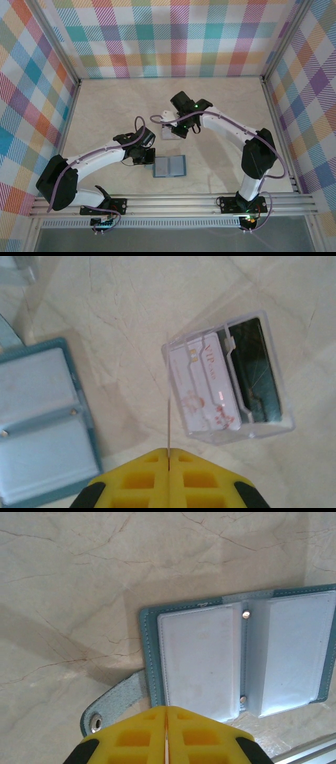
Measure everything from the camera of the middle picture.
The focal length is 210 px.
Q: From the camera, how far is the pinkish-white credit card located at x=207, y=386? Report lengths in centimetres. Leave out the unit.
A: 19.3
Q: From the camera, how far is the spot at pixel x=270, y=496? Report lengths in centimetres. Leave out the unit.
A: 23.8
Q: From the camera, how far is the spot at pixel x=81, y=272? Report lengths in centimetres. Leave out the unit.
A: 21.3
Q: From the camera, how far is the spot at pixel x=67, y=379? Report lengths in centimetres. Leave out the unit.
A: 20.8
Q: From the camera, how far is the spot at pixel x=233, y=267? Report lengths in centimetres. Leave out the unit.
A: 22.4
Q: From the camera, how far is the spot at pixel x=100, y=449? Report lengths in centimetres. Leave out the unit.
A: 22.2
